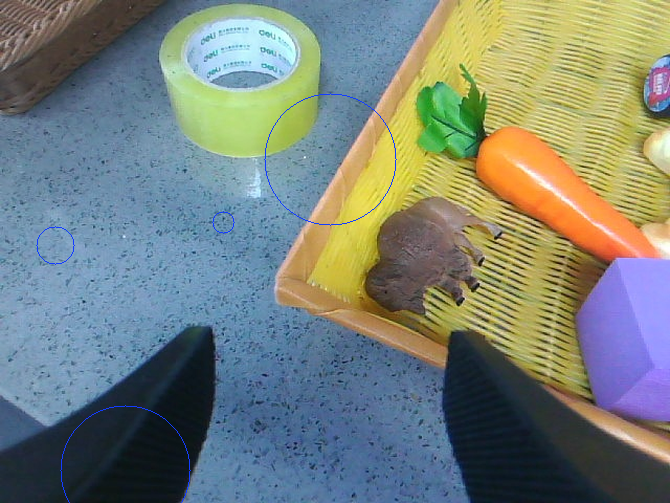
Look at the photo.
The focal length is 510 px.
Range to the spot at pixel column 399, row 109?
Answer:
about 30.6 centimeters
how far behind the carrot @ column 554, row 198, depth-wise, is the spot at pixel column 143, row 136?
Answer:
about 5.4 centimeters
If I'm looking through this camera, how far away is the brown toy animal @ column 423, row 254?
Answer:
about 27.8 centimeters
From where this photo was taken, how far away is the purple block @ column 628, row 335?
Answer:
about 23.5 centimeters
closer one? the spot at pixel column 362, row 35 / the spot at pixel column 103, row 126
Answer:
the spot at pixel column 103, row 126
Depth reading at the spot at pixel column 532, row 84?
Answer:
about 41.7 centimeters
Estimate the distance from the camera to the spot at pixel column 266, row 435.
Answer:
about 26.8 centimeters
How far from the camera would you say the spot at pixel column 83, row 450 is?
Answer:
about 7.1 centimeters
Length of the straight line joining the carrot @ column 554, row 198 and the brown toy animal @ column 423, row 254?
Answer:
about 9.8 centimeters
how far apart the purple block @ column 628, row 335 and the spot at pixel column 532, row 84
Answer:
about 24.9 centimeters
